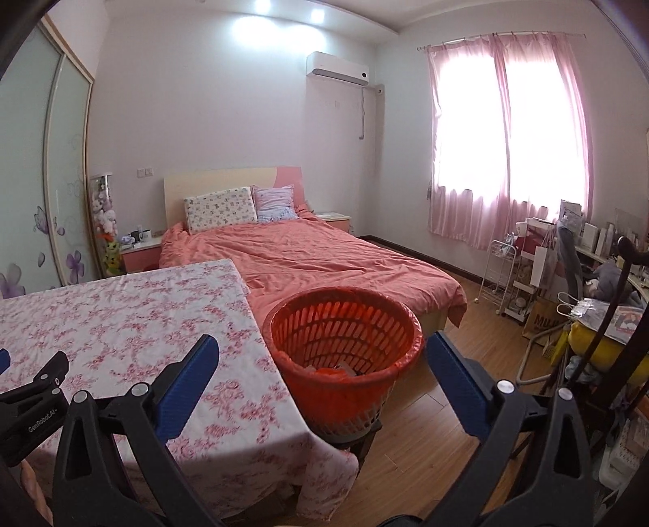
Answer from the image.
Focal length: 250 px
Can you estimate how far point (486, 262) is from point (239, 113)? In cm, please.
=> 291 centimeters
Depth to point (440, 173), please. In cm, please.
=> 235 centimeters
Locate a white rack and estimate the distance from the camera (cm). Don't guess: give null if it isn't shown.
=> (503, 276), 189 centimeters
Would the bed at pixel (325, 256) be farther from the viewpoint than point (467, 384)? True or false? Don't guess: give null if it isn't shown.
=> True
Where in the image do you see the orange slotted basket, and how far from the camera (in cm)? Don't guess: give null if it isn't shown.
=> (345, 337), 57 centimeters
